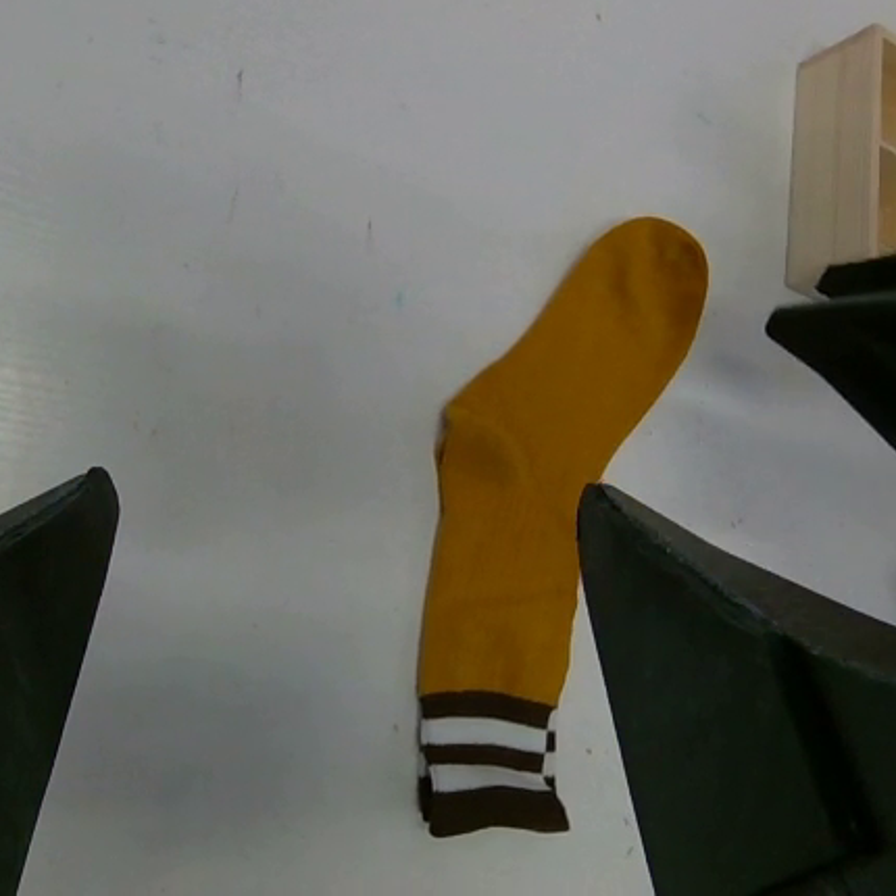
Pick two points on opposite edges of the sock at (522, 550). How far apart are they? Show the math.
True span: about 29.8 cm
Opposite edges: (448, 834), (605, 237)
Apparent span = sqrt((605 - 448)^2 + (834 - 237)^2) = 617 px
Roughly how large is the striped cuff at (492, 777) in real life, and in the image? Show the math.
True span: about 5.6 cm
Opposite edges: (489, 693), (494, 826)
Apparent span = sqrt((494 - 489)^2 + (826 - 693)^2) = 133 px
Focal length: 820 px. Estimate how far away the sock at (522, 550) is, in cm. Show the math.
Depth = focal length * true span / apparent span = 820 * 29.8 / 617 = 39.6 cm
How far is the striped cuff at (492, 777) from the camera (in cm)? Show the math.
Depth = focal length * true span / apparent span = 820 * 5.6 / 133 = 34.5 cm
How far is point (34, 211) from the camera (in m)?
0.310
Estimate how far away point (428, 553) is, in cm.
36.9
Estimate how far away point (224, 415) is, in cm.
33.4
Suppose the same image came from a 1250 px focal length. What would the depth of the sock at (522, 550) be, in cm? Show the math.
Depth = focal length * true span / apparent span = 1250 * 29.8 / 617 = 60.4 cm
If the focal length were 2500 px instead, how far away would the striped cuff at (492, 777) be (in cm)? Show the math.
Depth = focal length * true span / apparent span = 2500 * 5.6 / 133 = 105.3 cm
